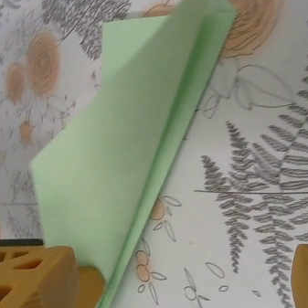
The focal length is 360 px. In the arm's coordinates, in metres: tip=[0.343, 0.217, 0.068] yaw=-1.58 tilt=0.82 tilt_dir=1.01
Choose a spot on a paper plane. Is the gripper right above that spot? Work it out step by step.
Paper plane: at (132, 152)
Spot straight below the gripper: (280, 218)
Error right in the image ~ -0.055 m
Error up in the image ~ 0.022 m
Image right, in the arm's axes = (cos(yaw), sin(yaw)) = (cos(-1.58), sin(-1.58)) = (-0.009, -1.000)
Image up, in the arm's axes = (-sin(yaw), cos(yaw)) = (1.000, -0.009)
Move = error right * image right + error up * image up = -0.055 * (-0.009, -1.000) + 0.022 * (1.000, -0.009) = (0.022, 0.055) m
Target = tip + move = (0.343, 0.217) + (0.022, 0.055) = (0.365, 0.272) m
Length of the move = sqrt(0.022**2 + 0.055**2) = 0.059 m
Lined up (within 0.02 m)? 0.059 >= 0.02, so no
